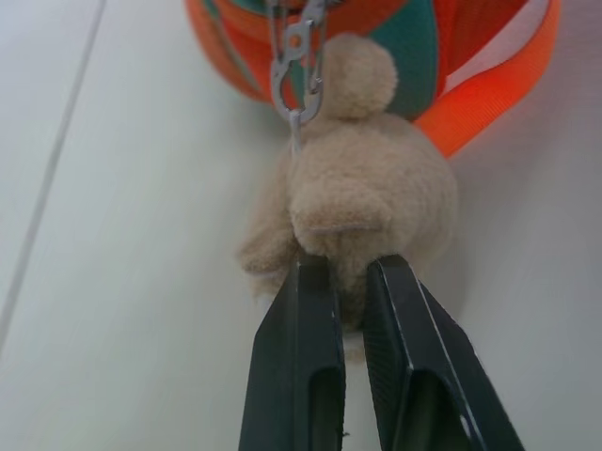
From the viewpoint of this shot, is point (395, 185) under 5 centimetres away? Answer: no
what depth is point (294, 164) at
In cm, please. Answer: approximately 8.9 centimetres
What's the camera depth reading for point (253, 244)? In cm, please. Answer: approximately 9.3 centimetres
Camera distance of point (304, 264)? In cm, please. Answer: approximately 7.6 centimetres
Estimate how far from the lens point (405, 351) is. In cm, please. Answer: approximately 6.1 centimetres
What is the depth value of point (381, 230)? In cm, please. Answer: approximately 7.9 centimetres
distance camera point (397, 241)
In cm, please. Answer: approximately 8.1 centimetres
